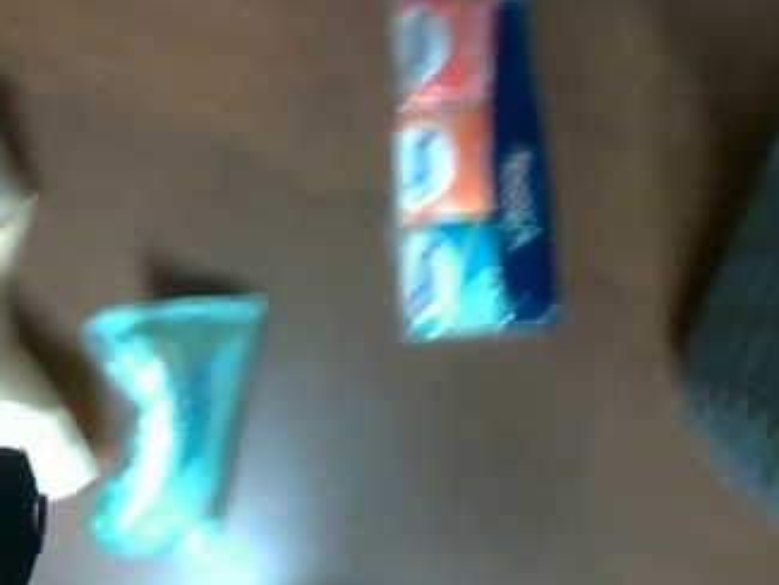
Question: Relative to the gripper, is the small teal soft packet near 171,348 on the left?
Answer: yes

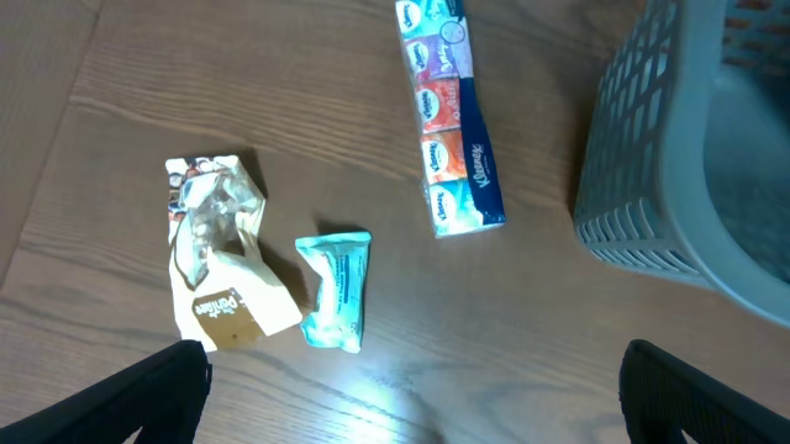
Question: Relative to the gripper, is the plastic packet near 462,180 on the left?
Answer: no

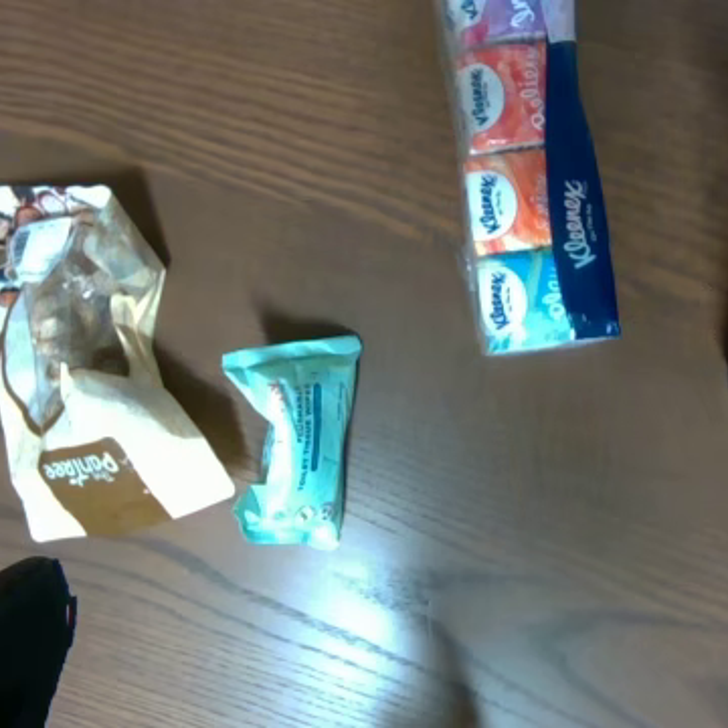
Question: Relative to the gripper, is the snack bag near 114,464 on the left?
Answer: yes

